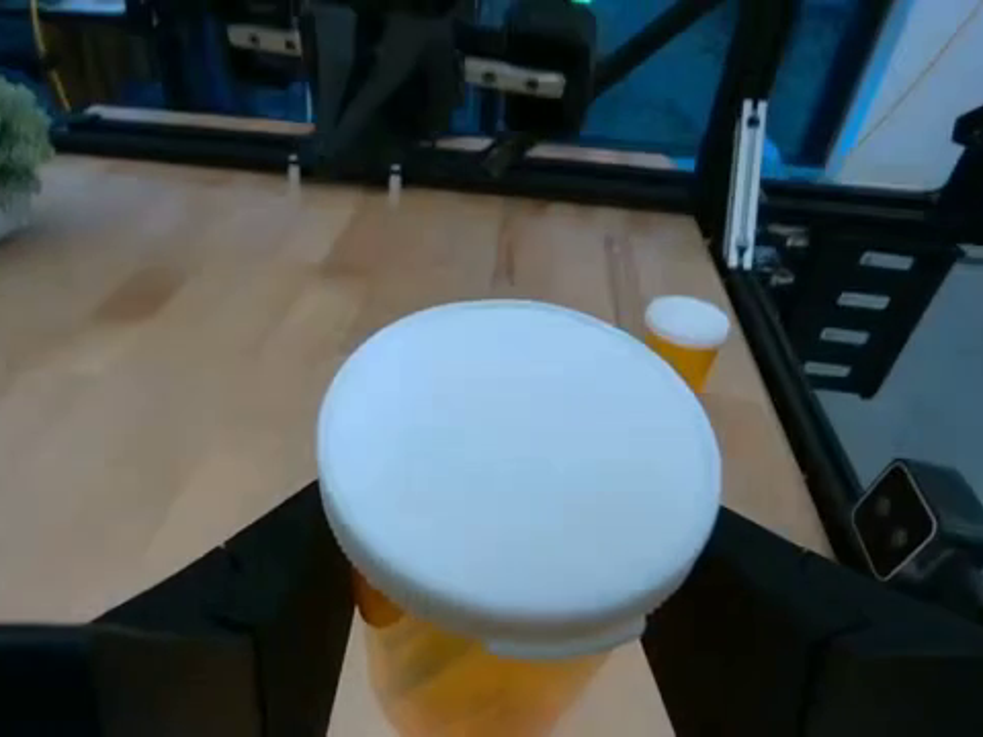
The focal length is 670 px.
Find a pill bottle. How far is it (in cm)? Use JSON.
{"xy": [519, 461], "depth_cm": 7.1}
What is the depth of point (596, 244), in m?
0.60
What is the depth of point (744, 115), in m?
0.58
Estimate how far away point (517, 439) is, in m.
0.07
